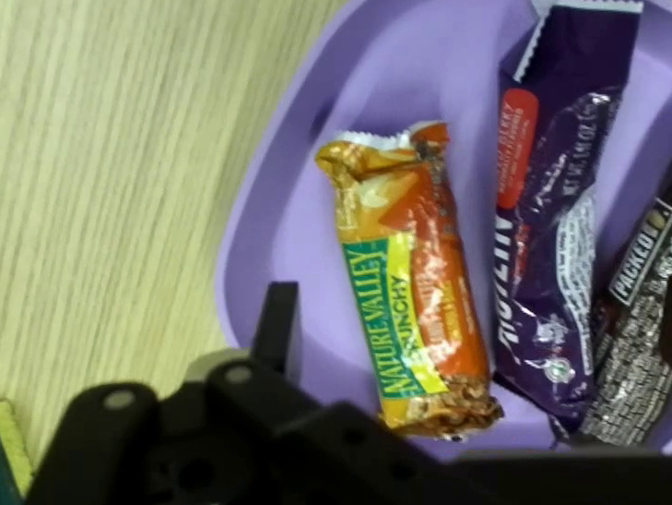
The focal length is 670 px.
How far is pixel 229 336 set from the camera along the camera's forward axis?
243mm

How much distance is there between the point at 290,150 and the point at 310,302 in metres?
0.067

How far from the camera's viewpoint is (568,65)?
0.621 ft

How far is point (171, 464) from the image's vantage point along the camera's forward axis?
4.21 inches

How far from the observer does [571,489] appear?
0.088m

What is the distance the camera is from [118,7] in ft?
0.746

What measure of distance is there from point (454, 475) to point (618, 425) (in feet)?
0.607

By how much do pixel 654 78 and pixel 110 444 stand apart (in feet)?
0.663

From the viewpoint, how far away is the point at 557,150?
196mm

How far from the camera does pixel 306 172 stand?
0.244 m

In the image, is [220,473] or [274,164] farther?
[274,164]

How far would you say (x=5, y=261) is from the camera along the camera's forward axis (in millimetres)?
274

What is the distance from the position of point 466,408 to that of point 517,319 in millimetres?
47

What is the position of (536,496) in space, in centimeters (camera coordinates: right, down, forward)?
(2.6, 3.1, 8.7)

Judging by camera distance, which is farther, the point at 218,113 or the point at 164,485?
the point at 218,113

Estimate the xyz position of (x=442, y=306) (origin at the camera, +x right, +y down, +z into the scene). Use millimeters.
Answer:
(37, 18, 231)

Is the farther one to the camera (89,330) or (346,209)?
(89,330)
